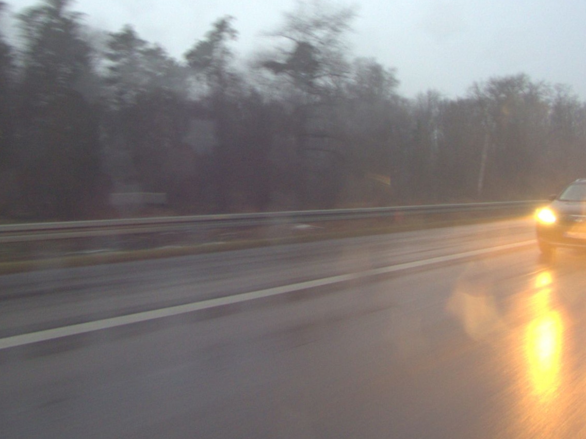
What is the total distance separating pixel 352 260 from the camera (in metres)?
10.4

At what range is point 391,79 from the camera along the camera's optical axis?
71.2 metres

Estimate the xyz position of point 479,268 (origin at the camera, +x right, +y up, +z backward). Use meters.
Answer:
(3.27, -0.81, -9.83)

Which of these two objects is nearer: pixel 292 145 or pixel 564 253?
pixel 564 253

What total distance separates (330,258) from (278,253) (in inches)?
44.8

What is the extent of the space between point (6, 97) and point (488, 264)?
697 inches

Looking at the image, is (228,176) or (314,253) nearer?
(314,253)

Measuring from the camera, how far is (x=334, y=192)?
41.4 metres

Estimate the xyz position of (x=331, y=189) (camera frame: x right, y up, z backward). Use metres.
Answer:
(2.81, 2.18, -39.18)

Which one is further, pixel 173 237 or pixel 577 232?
pixel 173 237

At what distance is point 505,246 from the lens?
13.5 meters

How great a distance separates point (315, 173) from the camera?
41.5 metres

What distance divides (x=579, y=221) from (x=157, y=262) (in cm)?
875

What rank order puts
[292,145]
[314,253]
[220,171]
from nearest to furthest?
1. [314,253]
2. [292,145]
3. [220,171]

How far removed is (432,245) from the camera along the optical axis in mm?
13115

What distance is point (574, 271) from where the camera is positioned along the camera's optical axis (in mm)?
9670

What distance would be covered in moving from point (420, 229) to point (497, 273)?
349 inches

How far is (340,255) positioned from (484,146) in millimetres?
77773

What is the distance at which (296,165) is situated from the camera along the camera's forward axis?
40869 millimetres

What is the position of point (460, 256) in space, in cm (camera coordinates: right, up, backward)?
(338, -70, -1124)

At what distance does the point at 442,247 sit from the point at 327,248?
2746mm

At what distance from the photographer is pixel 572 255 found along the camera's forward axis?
1163 centimetres

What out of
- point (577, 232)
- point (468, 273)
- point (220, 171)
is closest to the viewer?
point (468, 273)
